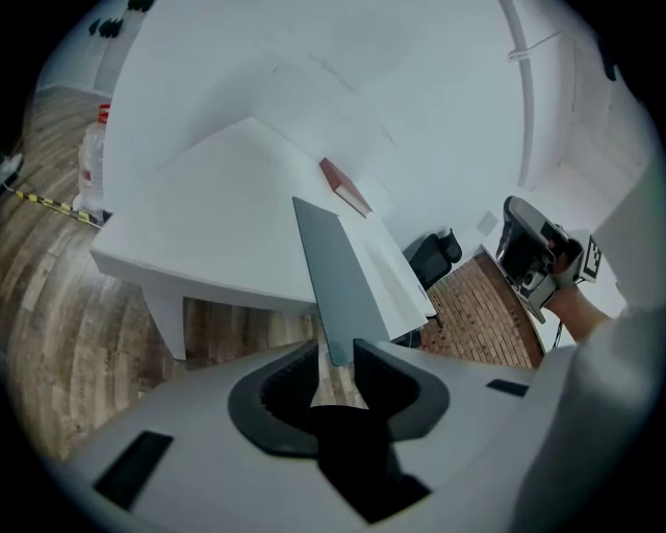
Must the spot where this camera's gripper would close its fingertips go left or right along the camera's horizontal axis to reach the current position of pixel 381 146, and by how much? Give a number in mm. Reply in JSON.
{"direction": "right", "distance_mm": 189}

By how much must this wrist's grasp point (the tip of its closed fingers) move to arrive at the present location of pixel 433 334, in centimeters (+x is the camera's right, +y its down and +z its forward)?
(107.5, 70.7, 135.5)

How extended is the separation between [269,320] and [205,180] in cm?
83.8

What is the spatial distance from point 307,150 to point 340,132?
140 mm

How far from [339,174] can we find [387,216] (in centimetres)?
47.7

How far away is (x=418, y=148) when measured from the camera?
0.573 meters

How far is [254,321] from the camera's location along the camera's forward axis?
0.747m

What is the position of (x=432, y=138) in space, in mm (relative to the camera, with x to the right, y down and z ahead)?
(455, -584, 538)

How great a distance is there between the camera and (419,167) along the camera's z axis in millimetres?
654

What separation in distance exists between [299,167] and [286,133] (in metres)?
0.249

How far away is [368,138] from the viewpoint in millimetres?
515

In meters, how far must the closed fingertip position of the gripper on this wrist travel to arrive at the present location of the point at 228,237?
0.115

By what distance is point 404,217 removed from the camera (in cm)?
91.9

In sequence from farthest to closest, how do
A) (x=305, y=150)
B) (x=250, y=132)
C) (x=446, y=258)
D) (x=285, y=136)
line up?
(x=446, y=258), (x=305, y=150), (x=285, y=136), (x=250, y=132)

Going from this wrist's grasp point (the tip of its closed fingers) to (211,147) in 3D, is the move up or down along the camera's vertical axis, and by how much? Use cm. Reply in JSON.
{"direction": "up", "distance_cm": 20.3}

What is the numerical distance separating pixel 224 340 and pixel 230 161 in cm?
74.0

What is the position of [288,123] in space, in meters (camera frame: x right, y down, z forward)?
(-0.152, -0.479, 0.412)

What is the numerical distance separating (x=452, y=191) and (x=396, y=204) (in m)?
0.425

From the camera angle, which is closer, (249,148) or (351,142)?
(249,148)

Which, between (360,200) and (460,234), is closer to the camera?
(360,200)

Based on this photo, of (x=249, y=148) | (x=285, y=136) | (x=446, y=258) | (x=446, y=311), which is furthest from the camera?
(x=446, y=311)

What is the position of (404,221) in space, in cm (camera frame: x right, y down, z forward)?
(45.5, -28.5, 94.8)

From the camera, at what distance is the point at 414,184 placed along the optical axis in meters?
0.738

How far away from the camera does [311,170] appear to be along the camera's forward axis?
409 millimetres

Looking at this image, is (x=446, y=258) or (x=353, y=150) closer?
(x=353, y=150)

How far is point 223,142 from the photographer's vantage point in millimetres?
165

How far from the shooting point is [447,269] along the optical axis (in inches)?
50.02
